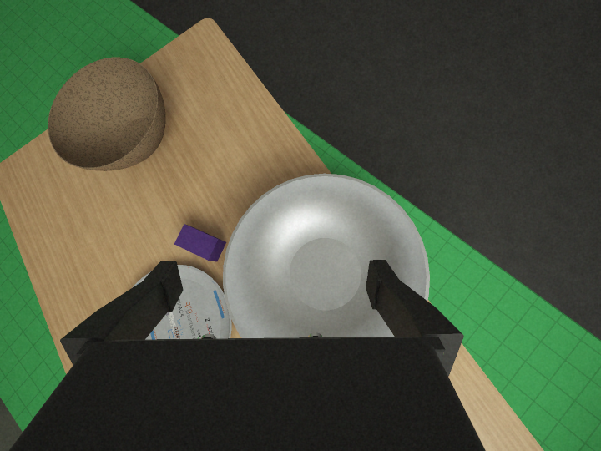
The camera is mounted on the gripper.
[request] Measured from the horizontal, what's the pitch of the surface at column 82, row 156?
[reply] 62°
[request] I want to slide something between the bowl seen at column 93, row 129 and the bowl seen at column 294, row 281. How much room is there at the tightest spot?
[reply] 14.3cm
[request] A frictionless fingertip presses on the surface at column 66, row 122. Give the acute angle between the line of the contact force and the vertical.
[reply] 69°
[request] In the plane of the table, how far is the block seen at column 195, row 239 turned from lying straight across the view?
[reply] 24°
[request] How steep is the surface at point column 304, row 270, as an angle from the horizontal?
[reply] 0°
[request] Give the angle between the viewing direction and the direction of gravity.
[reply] 14°
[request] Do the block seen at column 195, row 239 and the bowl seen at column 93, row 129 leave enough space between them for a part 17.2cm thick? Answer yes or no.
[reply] no
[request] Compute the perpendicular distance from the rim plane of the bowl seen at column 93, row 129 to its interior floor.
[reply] 6.5cm
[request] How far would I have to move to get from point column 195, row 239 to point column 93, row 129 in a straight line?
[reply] 21.6cm
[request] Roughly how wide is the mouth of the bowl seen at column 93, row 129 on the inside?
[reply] 14.1cm
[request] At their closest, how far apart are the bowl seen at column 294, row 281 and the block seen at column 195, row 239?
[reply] 3.7cm
